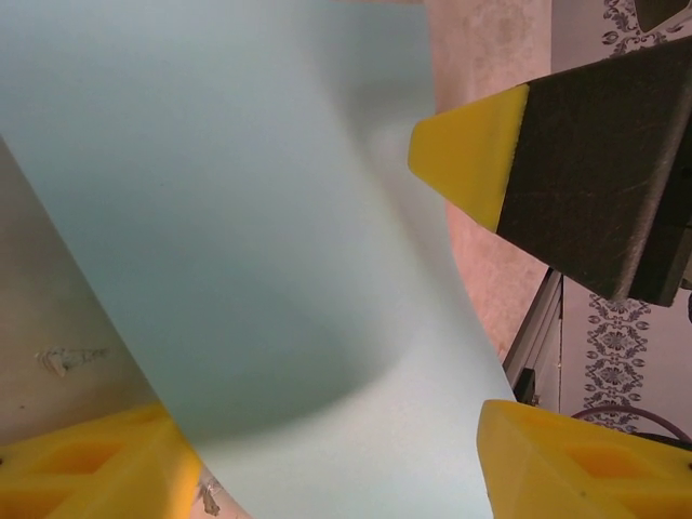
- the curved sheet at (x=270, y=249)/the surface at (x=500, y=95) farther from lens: The curved sheet at (x=270, y=249)
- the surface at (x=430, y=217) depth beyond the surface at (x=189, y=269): 11.2 cm
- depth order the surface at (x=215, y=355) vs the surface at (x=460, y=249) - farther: The surface at (x=460, y=249)
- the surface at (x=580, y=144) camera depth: 8.2 cm
